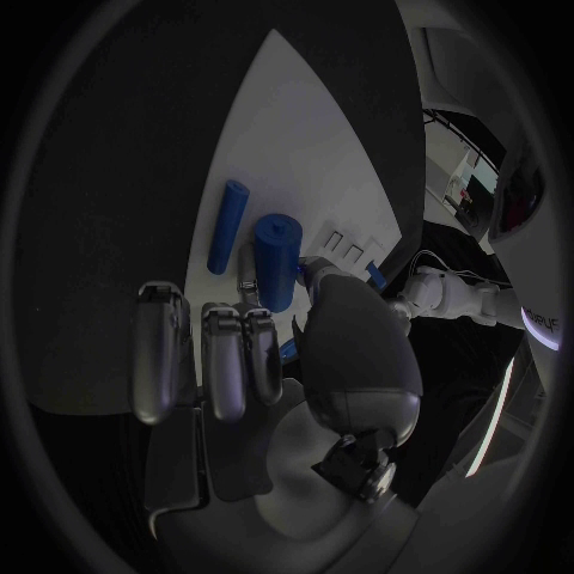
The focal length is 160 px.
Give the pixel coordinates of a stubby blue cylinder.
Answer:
(276,260)

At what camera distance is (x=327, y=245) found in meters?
0.158

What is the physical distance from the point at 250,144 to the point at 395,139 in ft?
0.522

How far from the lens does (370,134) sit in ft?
0.345

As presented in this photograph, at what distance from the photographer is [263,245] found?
9.9 cm

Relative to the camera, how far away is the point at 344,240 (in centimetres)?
16.3

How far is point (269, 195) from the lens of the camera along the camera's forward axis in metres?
0.102

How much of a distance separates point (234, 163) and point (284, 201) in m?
0.044

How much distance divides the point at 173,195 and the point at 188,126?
31 mm

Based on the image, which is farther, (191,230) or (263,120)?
(191,230)

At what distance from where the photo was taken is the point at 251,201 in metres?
0.098

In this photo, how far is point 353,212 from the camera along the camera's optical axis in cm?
16.0

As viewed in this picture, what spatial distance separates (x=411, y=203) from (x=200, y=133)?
34.5 centimetres

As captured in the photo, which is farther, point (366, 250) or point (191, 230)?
point (366, 250)

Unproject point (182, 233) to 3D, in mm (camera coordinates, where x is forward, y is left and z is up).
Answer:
(88, 64, 27)

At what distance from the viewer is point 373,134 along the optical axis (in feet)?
0.349

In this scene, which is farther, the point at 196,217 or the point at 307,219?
the point at 307,219

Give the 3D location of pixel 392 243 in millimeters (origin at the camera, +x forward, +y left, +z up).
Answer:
(296, -237, 74)
